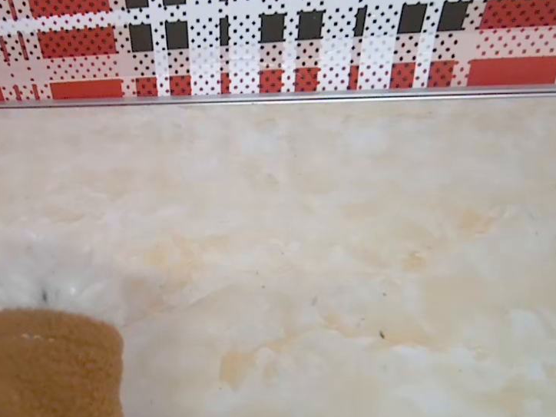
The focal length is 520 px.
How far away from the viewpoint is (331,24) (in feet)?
1.509

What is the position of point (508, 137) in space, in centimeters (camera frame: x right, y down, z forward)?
(14.6, -4.1, 39.3)

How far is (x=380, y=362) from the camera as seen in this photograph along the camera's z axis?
0.796ft

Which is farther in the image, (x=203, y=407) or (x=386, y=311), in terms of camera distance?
(x=386, y=311)

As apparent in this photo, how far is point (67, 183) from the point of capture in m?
0.338

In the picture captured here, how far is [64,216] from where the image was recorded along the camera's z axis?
31.1 cm

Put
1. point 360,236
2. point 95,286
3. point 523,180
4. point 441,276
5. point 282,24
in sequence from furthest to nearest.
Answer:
point 282,24 > point 523,180 > point 360,236 > point 441,276 > point 95,286

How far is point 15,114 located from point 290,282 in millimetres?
279

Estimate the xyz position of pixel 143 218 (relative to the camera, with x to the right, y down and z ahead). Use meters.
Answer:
(-0.084, 0.006, 0.313)

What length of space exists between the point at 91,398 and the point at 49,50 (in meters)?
0.396

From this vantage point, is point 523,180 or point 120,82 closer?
point 523,180

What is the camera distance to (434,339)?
25.5cm

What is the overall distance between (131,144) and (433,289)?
223mm

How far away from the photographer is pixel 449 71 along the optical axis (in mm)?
495

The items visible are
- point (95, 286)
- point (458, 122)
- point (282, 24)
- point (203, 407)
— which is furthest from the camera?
point (282, 24)

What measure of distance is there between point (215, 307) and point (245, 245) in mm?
48

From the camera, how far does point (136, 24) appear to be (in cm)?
43.8

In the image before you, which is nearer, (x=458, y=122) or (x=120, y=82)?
(x=458, y=122)

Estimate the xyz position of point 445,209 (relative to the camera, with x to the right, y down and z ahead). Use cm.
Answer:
(9.2, 0.2, 33.1)

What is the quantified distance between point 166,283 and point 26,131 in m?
0.204

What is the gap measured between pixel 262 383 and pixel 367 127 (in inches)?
8.75

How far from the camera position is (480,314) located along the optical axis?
10.61 inches

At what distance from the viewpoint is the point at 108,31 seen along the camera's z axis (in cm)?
43.8
